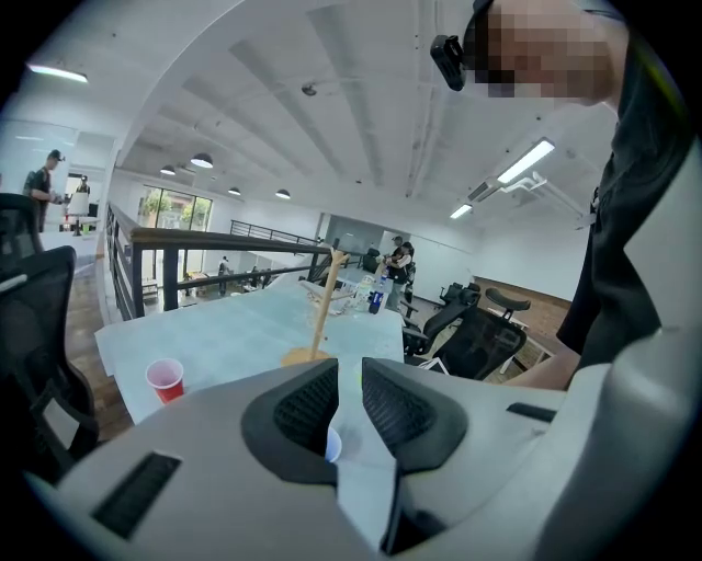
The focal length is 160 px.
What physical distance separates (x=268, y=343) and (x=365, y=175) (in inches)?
253.95

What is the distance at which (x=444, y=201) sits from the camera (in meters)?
5.021

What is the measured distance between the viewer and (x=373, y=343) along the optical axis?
0.682 metres

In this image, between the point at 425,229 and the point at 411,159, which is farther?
the point at 425,229

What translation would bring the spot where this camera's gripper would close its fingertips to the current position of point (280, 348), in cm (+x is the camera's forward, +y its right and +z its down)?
(37.4, -22.8, 17.9)

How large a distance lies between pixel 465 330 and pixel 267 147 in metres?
6.550

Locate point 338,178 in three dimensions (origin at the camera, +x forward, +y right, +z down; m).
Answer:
(6.076, -0.428, -3.948)

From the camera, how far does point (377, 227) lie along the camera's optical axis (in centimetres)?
616.8

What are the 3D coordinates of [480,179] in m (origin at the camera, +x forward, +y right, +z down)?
(3.014, 3.154, -2.335)

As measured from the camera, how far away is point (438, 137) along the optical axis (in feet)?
8.008

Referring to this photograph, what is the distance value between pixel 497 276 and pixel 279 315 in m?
5.442

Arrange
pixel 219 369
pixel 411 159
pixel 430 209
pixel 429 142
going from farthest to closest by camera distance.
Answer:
pixel 430 209 → pixel 411 159 → pixel 429 142 → pixel 219 369

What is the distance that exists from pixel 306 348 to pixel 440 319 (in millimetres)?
1541

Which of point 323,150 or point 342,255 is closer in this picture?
point 342,255

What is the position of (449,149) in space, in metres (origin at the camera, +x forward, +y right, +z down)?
(2.640, 2.079, -2.645)

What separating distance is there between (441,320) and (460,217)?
551.1cm

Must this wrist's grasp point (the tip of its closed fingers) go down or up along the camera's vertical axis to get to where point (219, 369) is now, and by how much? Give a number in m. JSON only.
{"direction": "down", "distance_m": 0.180}

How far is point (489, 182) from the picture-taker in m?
2.212

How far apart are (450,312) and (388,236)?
16.285ft

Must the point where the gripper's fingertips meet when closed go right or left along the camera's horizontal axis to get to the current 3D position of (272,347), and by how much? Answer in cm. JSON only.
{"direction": "left", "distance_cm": 25.0}

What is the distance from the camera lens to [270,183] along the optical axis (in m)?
6.488

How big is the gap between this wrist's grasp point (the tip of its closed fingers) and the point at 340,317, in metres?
0.764

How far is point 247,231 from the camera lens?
651.5cm

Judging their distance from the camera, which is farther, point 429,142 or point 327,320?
point 429,142

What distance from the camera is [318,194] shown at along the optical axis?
6.338m

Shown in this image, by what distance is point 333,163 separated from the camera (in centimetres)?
509.0

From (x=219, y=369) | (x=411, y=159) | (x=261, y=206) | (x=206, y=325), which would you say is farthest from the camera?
(x=261, y=206)
